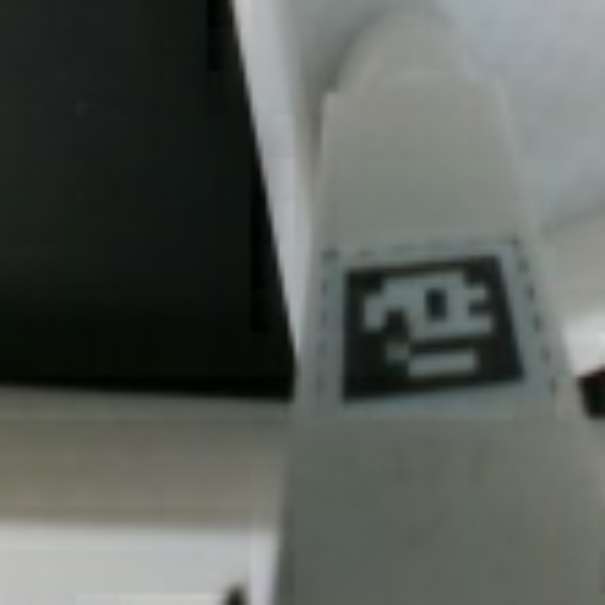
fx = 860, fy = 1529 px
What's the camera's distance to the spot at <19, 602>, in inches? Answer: Approximately 7 in.
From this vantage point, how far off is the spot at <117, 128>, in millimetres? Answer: 185 mm.
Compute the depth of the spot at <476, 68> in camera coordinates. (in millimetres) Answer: 175 mm.
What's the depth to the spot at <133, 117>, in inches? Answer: Maybe 7 in.
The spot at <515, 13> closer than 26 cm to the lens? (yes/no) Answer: yes
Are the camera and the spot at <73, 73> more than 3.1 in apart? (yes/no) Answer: yes
